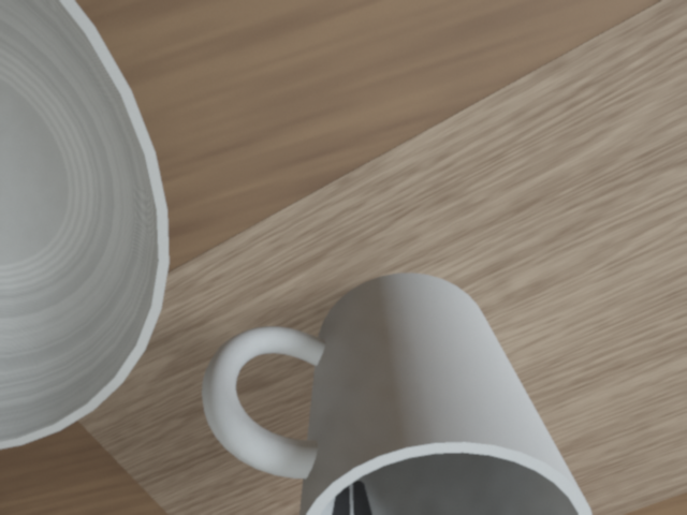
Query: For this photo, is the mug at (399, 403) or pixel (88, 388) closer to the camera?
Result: mug at (399, 403)
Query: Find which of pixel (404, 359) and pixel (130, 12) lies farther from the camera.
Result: pixel (130, 12)
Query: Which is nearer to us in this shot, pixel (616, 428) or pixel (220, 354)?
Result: pixel (220, 354)
